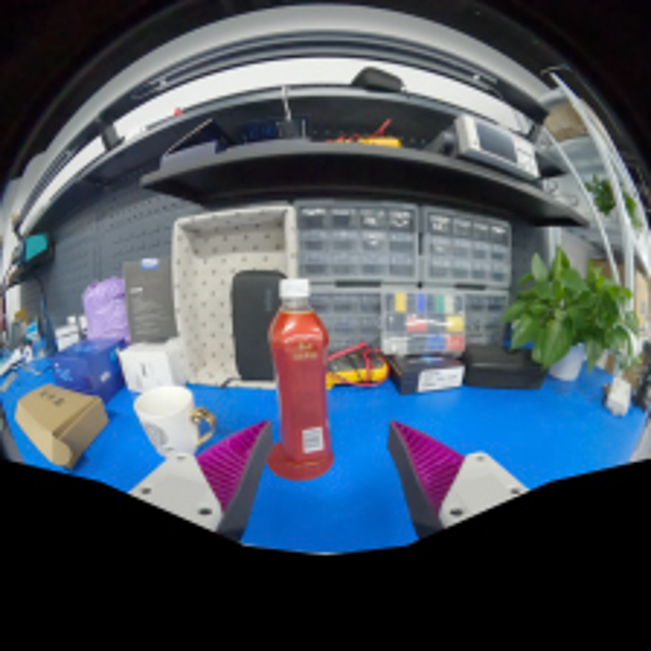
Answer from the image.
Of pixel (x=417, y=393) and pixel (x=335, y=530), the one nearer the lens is pixel (x=335, y=530).
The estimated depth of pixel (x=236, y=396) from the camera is 458 millimetres.
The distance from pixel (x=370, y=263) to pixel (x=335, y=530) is 490 millimetres.
